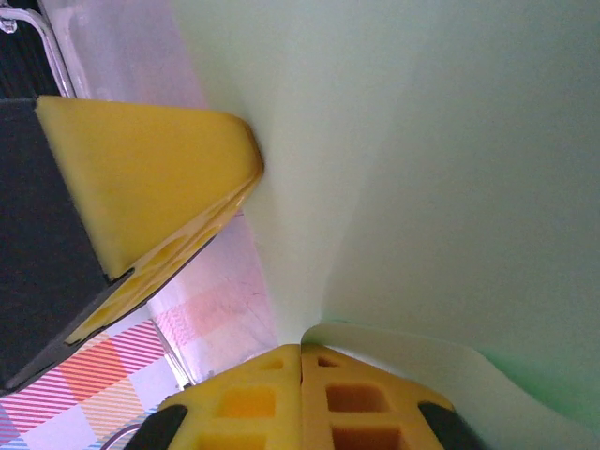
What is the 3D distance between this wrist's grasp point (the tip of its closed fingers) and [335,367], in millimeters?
18

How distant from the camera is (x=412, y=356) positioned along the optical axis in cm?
6.8

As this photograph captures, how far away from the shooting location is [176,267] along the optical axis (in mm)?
103

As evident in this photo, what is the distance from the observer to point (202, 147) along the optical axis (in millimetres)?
76

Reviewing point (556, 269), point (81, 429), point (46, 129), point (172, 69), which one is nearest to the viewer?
point (556, 269)

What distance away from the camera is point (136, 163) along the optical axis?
0.069 m

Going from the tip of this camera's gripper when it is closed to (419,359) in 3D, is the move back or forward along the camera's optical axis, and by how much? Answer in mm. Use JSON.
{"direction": "back", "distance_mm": 26}

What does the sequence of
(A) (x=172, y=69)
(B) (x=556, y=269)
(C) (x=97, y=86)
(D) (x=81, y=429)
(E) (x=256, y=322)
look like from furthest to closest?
(D) (x=81, y=429)
(C) (x=97, y=86)
(E) (x=256, y=322)
(A) (x=172, y=69)
(B) (x=556, y=269)

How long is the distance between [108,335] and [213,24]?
2.278 feet

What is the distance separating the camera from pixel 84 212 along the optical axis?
64 millimetres

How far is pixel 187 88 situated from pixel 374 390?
9.9 cm

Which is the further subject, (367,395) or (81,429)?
(81,429)

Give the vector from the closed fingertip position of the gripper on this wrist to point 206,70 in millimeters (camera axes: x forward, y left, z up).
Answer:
(4, 25, 76)

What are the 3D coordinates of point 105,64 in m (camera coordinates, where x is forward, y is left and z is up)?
(0.199, 0.104, 0.088)

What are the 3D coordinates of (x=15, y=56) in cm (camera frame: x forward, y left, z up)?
(32.3, 24.8, 15.0)

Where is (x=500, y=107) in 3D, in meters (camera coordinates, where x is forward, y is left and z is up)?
(0.040, -0.022, 0.013)

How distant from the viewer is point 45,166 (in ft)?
0.209

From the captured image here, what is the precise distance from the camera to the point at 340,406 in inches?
2.84

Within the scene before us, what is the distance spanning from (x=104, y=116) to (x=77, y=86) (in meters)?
0.317

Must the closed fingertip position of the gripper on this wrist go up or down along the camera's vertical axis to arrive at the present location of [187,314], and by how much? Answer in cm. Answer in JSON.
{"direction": "down", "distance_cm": 3.3}

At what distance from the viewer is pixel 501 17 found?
0.121 feet

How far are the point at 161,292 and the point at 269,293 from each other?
0.283 meters

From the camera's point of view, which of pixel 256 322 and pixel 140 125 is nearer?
pixel 140 125

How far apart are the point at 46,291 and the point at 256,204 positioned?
53mm

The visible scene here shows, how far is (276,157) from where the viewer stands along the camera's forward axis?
0.084m

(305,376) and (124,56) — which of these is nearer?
(305,376)

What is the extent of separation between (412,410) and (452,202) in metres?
0.035
